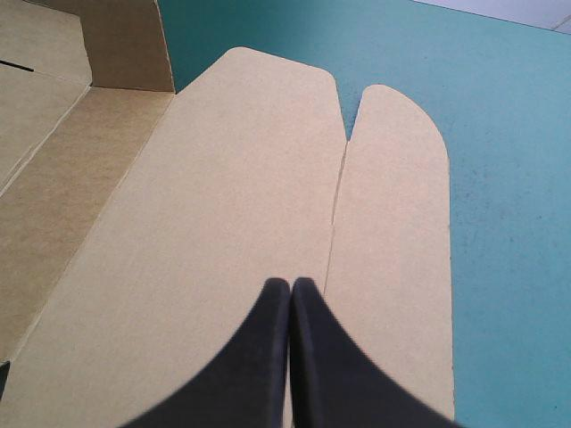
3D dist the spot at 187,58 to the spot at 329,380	49.1 centimetres
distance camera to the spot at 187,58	51.2 centimetres
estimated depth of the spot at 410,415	6.2 centimetres
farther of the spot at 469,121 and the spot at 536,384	the spot at 469,121
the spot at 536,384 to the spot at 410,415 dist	30.9 centimetres
